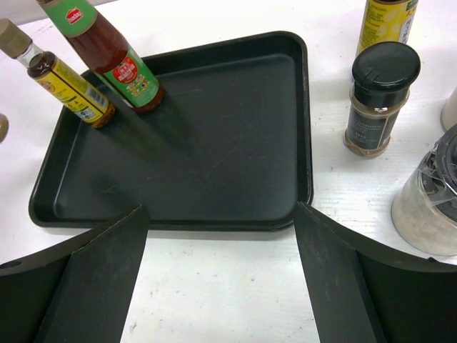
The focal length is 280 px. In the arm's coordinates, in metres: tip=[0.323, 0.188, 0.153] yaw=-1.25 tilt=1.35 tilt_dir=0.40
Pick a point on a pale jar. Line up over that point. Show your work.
Pale jar: pixel (428, 204)
Where the gripper would land: (269, 254)
Gap right in the picture ≈ 0.113 m
Gap up in the picture ≈ 0.007 m
Picture right, in the arm's axes = (cos(yaw), sin(yaw)) = (cos(-1.25), sin(-1.25)) = (0.315, -0.949)
Picture up, in the arm's axes = (-sin(yaw), cos(yaw)) = (0.949, 0.315)
Move = gap right * picture right + gap up * picture up = 0.113 * (0.315, -0.949) + 0.007 * (0.949, 0.315) = (0.042, -0.105) m
New position = tip + move = (0.323, 0.188) + (0.042, -0.105) = (0.365, 0.083) m
Distance to move = sqrt(0.042^2 + (-0.105)^2) = 0.113 m
Lined up to begin with (within 0.02 m)? 0.113 >= 0.02, so no
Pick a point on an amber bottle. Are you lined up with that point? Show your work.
Amber bottle: pixel (389, 21)
Where the gripper would land: (269, 254)
Gap right in the picture ≈ 0.126 m
Gap up in the picture ≈ 0.156 m
Picture right, in the arm's axes = (cos(yaw), sin(yaw)) = (cos(-1.25), sin(-1.25)) = (0.315, -0.949)
Picture up, in the arm's axes = (-sin(yaw), cos(yaw)) = (0.949, 0.315)
Move = gap right * picture right + gap up * picture up = 0.126 * (0.315, -0.949) + 0.156 * (0.949, 0.315) = (0.188, -0.070) m
New position = tip + move = (0.323, 0.188) + (0.188, -0.070) = (0.511, 0.118) m
Distance to move = sqrt(0.188^2 + (-0.070)^2) = 0.201 m
Lined up (within 0.02 m)? 0.201 >= 0.02, so no
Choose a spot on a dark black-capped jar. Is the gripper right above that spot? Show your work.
Dark black-capped jar: pixel (378, 100)
Where the gripper would land: (269, 254)
Gap right in the picture ≈ 0.101 m
Gap up in the picture ≈ 0.082 m
Picture right, in the arm's axes = (cos(yaw), sin(yaw)) = (cos(-1.25), sin(-1.25)) = (0.315, -0.949)
Picture up, in the arm's axes = (-sin(yaw), cos(yaw)) = (0.949, 0.315)
Move = gap right * picture right + gap up * picture up = 0.101 * (0.315, -0.949) + 0.082 * (0.949, 0.315) = (0.110, -0.070) m
New position = tip + move = (0.323, 0.188) + (0.110, -0.070) = (0.433, 0.118) m
Distance to move = sqrt(0.110^2 + (-0.070)^2) = 0.130 m
Lined up (within 0.02 m)? 0.130 >= 0.02, so no
